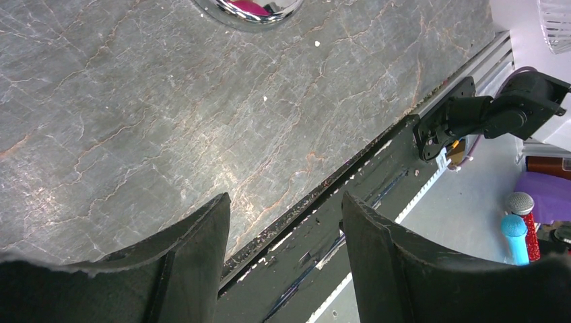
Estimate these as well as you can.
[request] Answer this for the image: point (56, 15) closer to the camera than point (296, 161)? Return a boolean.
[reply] True
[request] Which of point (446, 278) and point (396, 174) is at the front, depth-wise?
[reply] point (446, 278)
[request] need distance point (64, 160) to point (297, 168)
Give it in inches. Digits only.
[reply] 8.5
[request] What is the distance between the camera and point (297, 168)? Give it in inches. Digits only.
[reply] 13.4
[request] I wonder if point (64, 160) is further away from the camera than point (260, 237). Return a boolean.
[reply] False
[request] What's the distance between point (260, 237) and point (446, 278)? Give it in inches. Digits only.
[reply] 11.1
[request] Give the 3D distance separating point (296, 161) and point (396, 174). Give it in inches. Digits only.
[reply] 7.4
